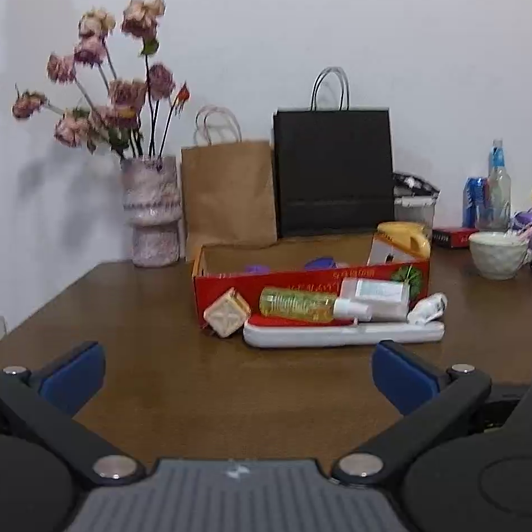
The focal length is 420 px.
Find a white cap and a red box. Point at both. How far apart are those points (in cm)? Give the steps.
White cap: at (346, 308), depth ≈ 44.6 cm
Red box: at (287, 255), depth ≈ 76.4 cm
Gap in the image plane ≈ 5.7 cm
Depth gap = 76.4 − 44.6 = 31.8 cm
Straight-line distance = √(gap in the image plane² + depth gap²) = √(5.7² + 31.8²) = 32.3 cm
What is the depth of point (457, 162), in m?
0.971
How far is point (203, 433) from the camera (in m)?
0.318
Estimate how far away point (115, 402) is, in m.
0.366
